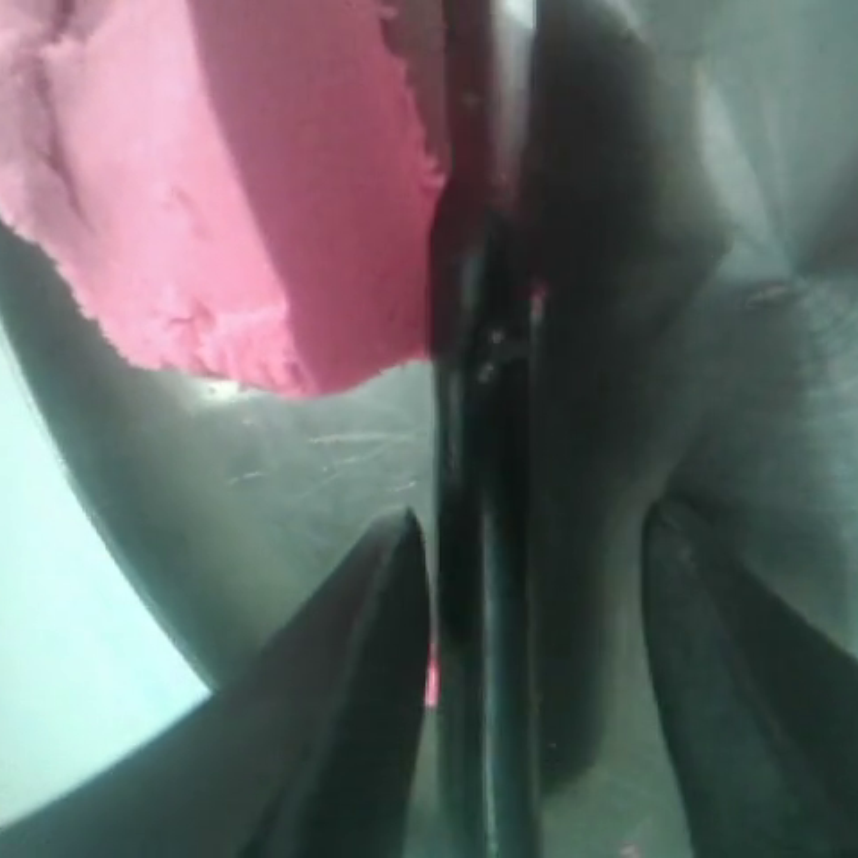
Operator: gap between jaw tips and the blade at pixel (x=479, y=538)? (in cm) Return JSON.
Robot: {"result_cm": 1.7}
